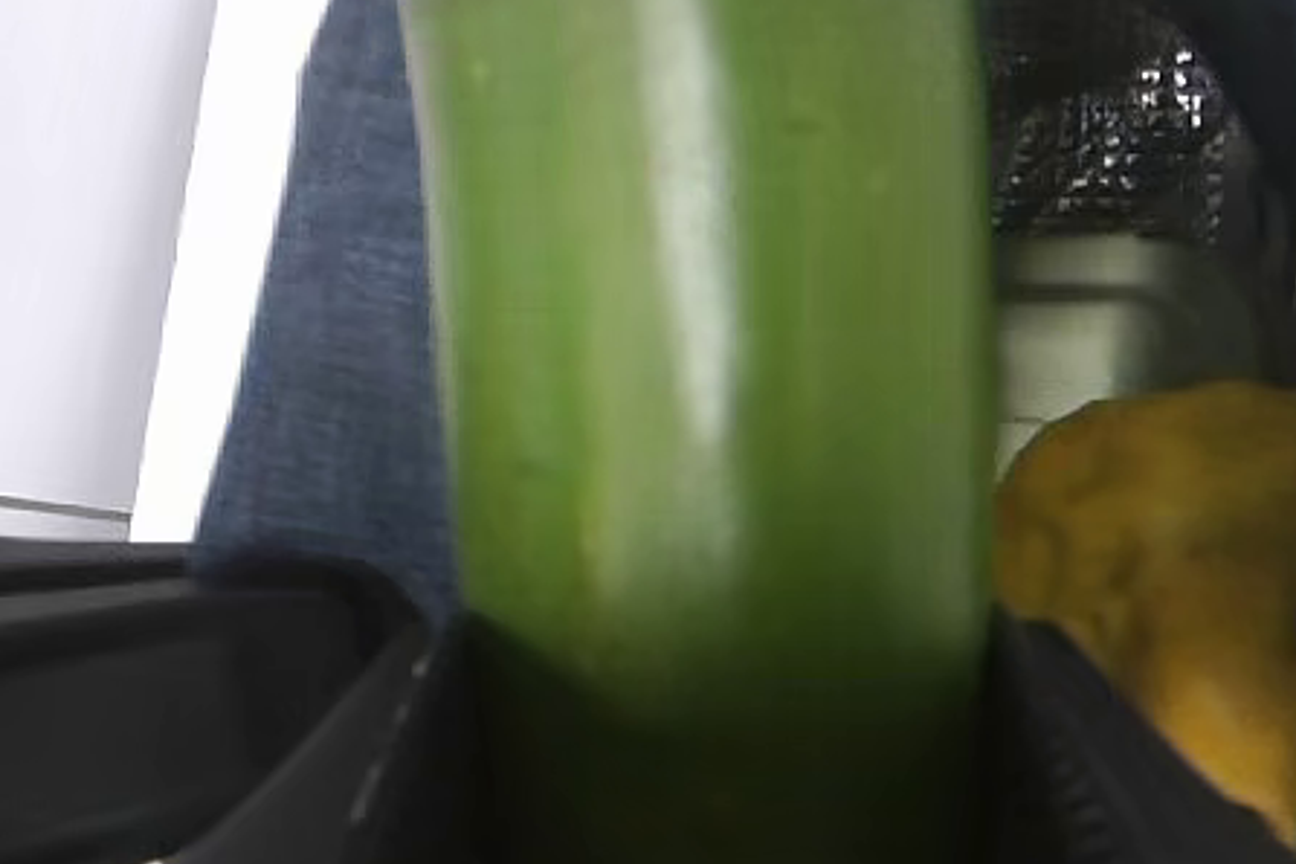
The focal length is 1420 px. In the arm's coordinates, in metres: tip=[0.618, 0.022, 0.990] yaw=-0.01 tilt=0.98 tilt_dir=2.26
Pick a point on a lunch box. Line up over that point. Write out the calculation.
Lunch box: at (1100, 326)
Where the gripper would land: (729, 716)
Offset right in the image ≈ -0.031 m, ignoring height (the point only appears right of the landing spot because of the viewpoint)
Offset up in the image ≈ 0.074 m
Image right, in the arm's axes = (cos(yaw), sin(yaw)) = (cos(-0.01), sin(-0.01)) = (1.000, -0.010)
Image up, in the arm's axes = (-sin(yaw), cos(yaw)) = (0.010, 1.000)
Move = offset right * image right + offset up * image up = -0.031 * (1.000, -0.010) + 0.074 * (0.010, 1.000) = (-0.030, 0.074) m
Goal = tip + move = (0.618, 0.022) + (-0.030, 0.074) = (0.588, 0.096) m
Length of the move = sqrt((-0.030)^2 + 0.074^2) = 0.080 m
Lined up to begin with (within 0.02 m)? 0.080 >= 0.02, so no
